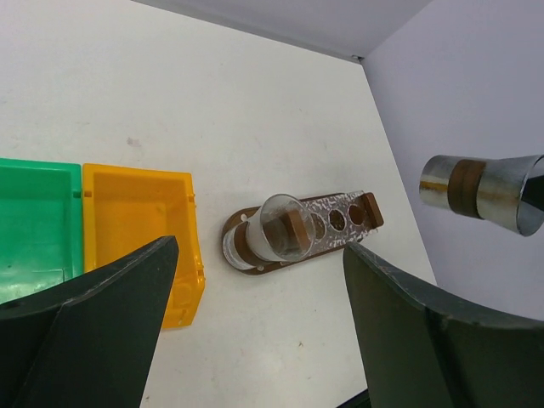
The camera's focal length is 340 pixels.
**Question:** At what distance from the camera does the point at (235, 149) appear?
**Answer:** 56.1 cm

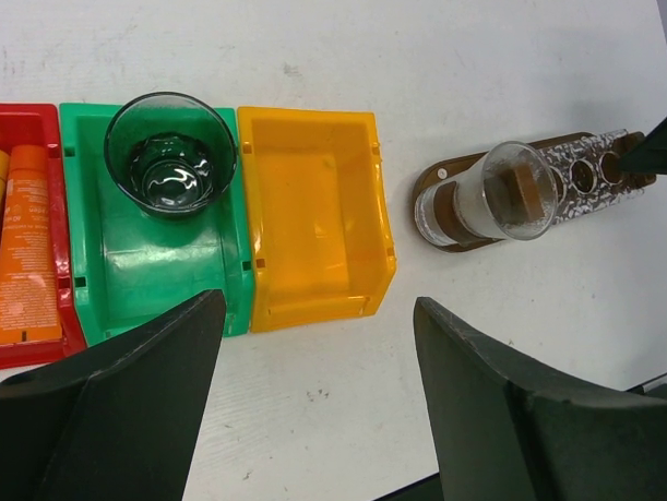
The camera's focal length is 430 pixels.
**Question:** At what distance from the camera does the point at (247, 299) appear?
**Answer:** 33.2 cm

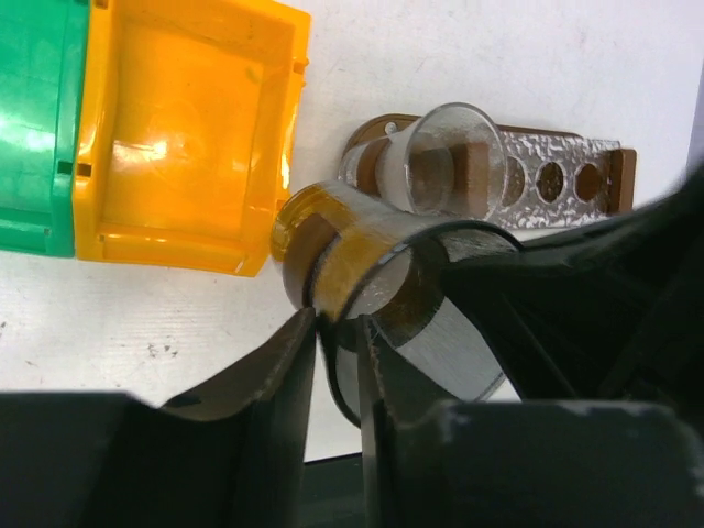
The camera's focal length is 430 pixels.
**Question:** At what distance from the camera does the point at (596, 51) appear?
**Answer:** 48.7 cm

